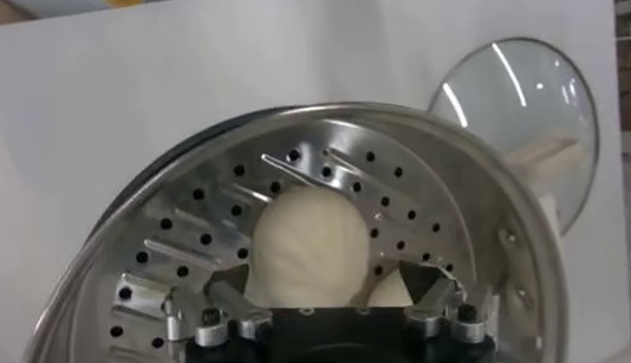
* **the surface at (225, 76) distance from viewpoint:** 375 mm
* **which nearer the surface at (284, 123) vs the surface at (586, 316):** the surface at (284, 123)
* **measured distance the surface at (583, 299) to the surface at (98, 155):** 661 mm
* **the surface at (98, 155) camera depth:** 342 mm
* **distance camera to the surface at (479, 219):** 289 mm
